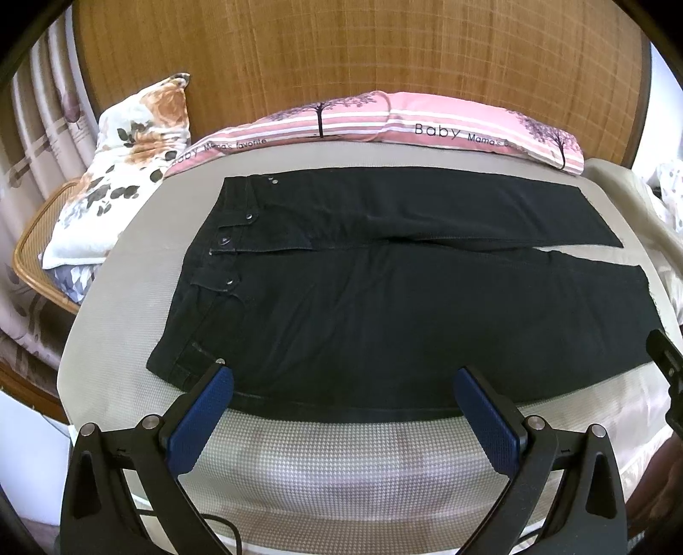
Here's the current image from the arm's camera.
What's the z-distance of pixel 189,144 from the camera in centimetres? 61.2cm
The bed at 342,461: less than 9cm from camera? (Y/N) N
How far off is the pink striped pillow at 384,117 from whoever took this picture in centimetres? 43.7cm
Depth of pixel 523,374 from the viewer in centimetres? 20.0cm
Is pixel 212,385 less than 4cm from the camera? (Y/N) N
